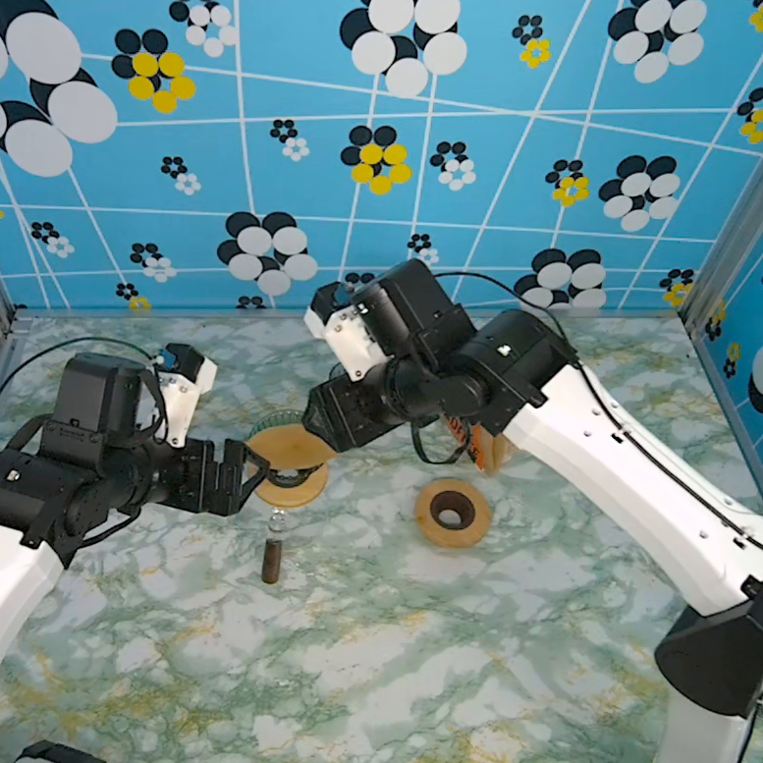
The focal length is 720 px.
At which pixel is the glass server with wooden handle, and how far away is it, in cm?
(272, 548), 87.6 cm
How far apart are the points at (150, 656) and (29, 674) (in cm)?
14.2
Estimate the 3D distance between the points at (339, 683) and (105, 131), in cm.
78.8
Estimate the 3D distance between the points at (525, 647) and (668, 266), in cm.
68.8
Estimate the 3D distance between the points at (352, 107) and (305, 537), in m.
0.589
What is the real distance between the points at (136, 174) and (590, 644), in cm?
88.3
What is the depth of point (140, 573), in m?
0.941
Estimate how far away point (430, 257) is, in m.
1.197
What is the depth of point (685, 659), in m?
0.496
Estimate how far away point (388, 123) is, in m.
1.006
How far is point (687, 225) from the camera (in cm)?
112.8
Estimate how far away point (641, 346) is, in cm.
118.2
